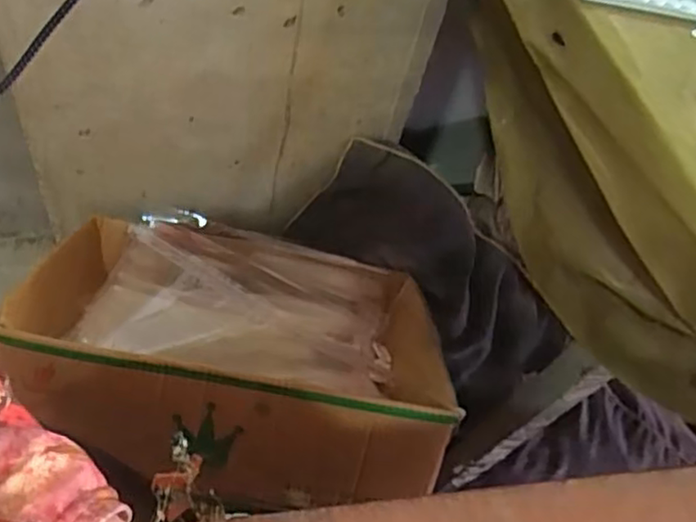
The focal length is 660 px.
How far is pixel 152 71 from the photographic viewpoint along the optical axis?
65.5 cm

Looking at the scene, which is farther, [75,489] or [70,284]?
[70,284]

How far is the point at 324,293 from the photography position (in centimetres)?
86.8

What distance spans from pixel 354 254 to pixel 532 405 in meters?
0.31

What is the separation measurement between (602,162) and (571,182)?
0.11 m

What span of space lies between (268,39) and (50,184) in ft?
1.03

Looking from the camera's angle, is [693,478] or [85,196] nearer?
[693,478]

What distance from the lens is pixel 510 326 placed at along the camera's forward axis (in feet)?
2.85

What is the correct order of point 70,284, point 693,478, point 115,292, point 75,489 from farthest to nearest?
point 115,292 > point 70,284 > point 693,478 > point 75,489

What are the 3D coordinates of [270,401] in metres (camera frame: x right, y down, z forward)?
(-0.071, 0.123, 0.587)

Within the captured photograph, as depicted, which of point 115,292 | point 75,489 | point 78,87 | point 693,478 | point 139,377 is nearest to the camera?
point 75,489

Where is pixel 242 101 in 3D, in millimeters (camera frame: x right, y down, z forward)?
(-121, -183, 731)

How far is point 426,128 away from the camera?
1.21 meters

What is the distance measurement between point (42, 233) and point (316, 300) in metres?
0.59

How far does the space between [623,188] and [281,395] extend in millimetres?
315

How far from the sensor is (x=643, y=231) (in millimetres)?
467

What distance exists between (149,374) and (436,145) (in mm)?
851

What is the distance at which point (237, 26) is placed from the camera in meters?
0.64

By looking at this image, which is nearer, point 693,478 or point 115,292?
point 693,478

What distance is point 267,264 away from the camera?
2.817 feet

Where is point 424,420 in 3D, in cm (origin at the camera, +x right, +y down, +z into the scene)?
(6.4, 13.9, 60.5)

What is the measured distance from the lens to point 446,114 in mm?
1202

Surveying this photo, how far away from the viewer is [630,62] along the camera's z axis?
0.51 metres
